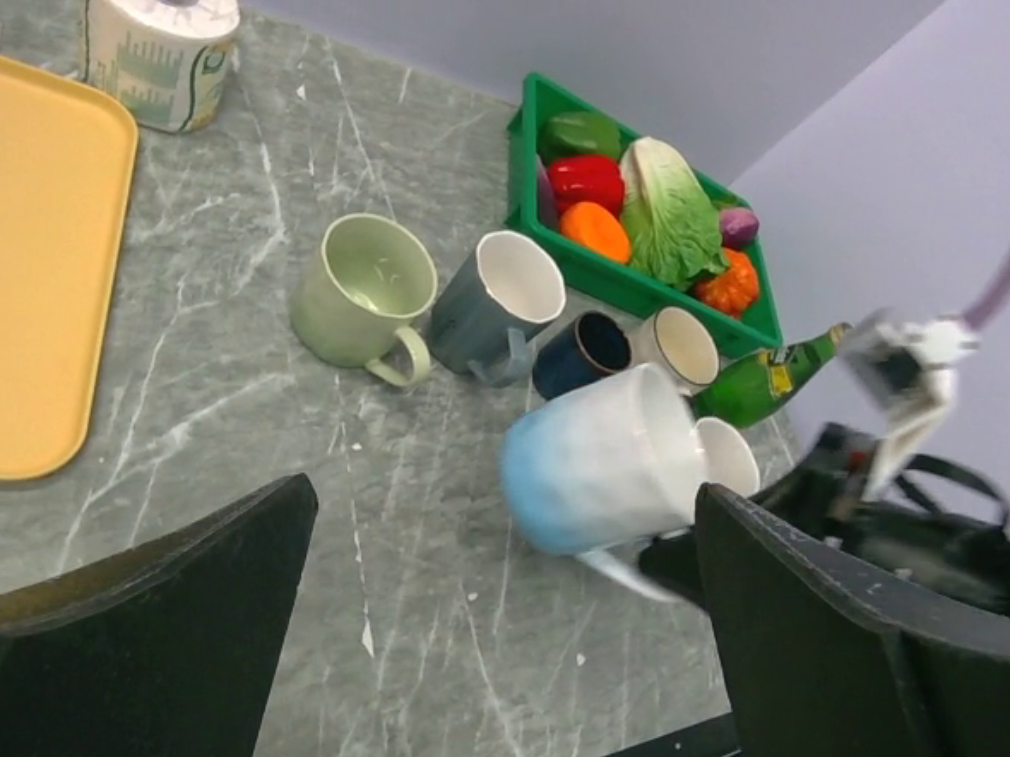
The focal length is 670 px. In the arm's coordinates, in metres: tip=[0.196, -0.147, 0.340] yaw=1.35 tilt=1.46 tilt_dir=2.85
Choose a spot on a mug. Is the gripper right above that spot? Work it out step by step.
Mug: pixel (598, 459)
Going straight down, the gripper lands at: (192, 690)
Offset right in the image ~ 0.116 m
Offset up in the image ~ 0.090 m
Image right, in the arm's axes = (cos(yaw), sin(yaw)) = (cos(1.35), sin(1.35)) = (0.219, 0.976)
Image up, in the arm's axes = (-sin(yaw), cos(yaw)) = (-0.976, 0.219)
Move = offset right * image right + offset up * image up = 0.116 * (0.219, 0.976) + 0.090 * (-0.976, 0.219) = (-0.062, 0.133) m
Goal = tip + move = (0.196, -0.147) + (-0.062, 0.133) = (0.134, -0.014) m
Distance to move = sqrt((-0.062)**2 + 0.133**2) = 0.147 m
Lined up (within 0.02 m)? 0.147 >= 0.02, so no
